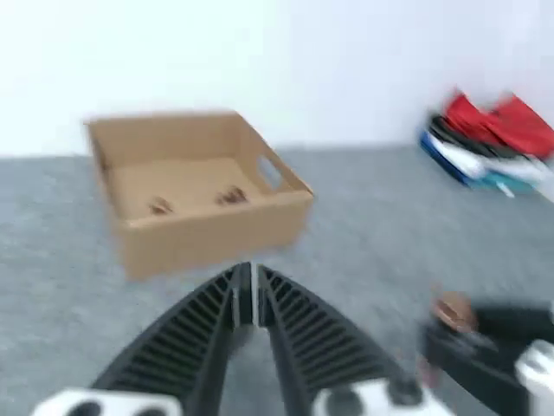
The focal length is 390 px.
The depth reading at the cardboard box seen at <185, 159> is 0.533 m.
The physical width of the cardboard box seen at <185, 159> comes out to 0.202 m.
